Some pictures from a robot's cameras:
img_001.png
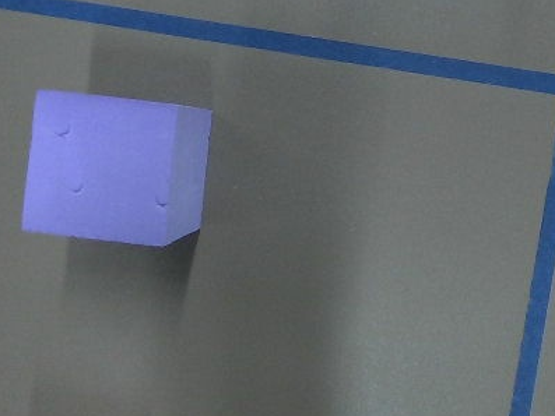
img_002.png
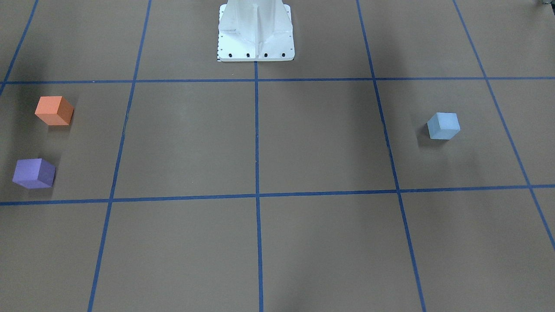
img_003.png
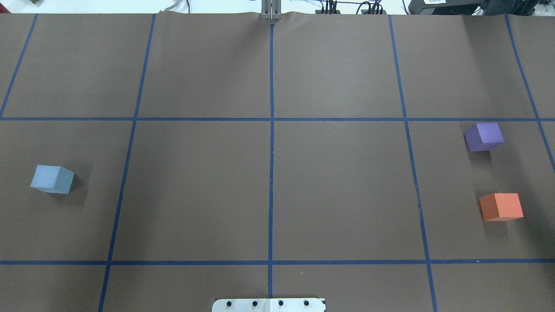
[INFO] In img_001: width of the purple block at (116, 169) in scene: 8.0 cm.
